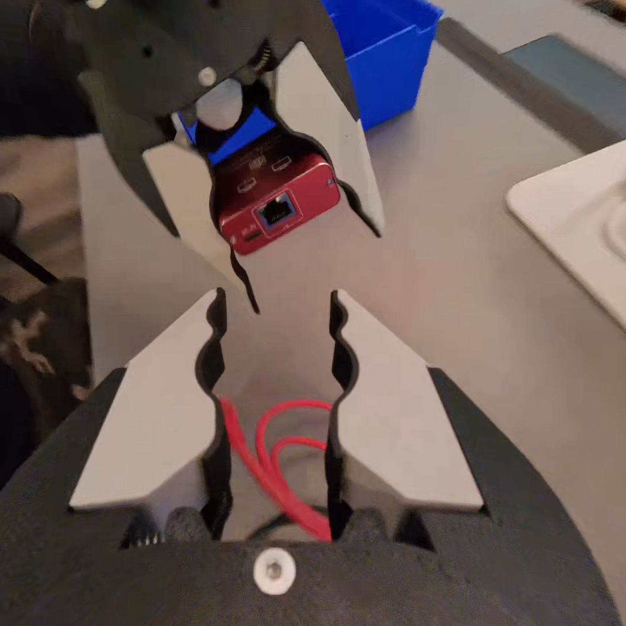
Order the spot at column 140, row 284 and the grey table at column 450, row 316 by distance to the camera: which is closest?

The grey table at column 450, row 316.

Guess how far the spot at column 365, row 151 is from the lens. Roughly is fine.

I'd estimate 18 centimeters.

the spot at column 468, row 284 further from lens than the spot at column 458, row 111
Answer yes or no.

No.

Where along the depth axis is the spot at column 5, row 345, counting from the camera? Roughly is fine.

37 centimeters.

What is the direct line distance between the spot at column 458, row 111 and the grey table at column 450, row 316? Roughly is fine.

Roughly 30 centimeters in a straight line.

Which is the more distant of the spot at column 290, row 526 and the spot at column 435, row 341?

Looks like the spot at column 435, row 341.

The spot at column 435, row 341 and the spot at column 5, row 345: distance? Roughly is fine.

Roughly 46 centimeters in a straight line.

